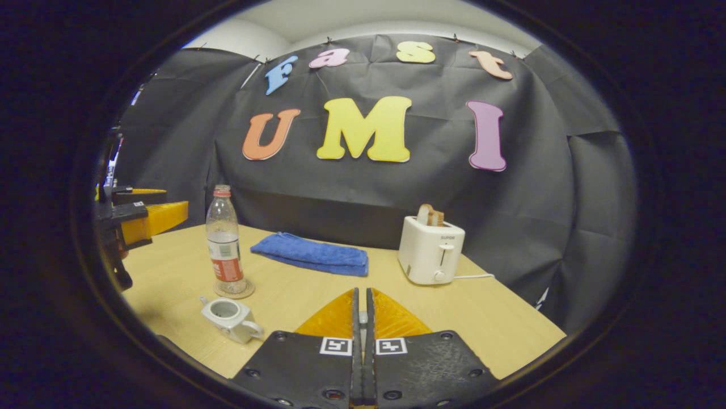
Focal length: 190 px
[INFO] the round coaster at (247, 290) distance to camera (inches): 10.9
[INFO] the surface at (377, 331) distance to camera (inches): 3.1
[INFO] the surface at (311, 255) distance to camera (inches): 18.6
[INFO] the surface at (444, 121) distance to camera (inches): 21.0
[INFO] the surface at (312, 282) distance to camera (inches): 14.9
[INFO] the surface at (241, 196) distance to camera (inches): 28.5
